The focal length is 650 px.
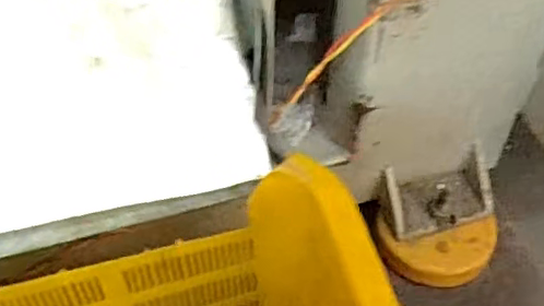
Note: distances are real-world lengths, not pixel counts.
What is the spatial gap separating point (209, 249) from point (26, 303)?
0.154 m

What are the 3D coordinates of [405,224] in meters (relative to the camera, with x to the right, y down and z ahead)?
(0.148, 0.079, 0.718)

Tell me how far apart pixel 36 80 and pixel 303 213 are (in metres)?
0.236

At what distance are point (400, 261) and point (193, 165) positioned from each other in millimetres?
301

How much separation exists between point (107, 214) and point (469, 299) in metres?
0.421

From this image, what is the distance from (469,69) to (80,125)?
14.01 inches

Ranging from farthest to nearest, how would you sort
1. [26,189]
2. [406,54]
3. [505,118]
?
[505,118] → [406,54] → [26,189]

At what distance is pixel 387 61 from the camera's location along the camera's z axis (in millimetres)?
565

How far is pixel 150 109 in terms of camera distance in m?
0.526

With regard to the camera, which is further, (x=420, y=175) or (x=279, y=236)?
(x=420, y=175)

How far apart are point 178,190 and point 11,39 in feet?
0.587

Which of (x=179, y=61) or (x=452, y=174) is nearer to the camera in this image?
(x=179, y=61)

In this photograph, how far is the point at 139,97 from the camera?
1.726ft

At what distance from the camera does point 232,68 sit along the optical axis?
1.736 ft

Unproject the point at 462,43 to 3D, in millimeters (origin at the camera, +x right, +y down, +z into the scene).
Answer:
(170, -98, 579)

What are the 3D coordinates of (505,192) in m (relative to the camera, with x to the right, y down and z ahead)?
(0.283, 0.048, 0.790)

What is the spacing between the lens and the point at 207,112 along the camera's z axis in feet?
1.728

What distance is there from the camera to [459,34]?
0.569 m

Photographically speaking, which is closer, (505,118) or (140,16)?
(140,16)

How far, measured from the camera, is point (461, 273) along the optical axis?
0.712 metres

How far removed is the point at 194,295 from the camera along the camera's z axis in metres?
0.586

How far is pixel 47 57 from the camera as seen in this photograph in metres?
0.519

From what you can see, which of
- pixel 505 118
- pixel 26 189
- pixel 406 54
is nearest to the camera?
pixel 26 189
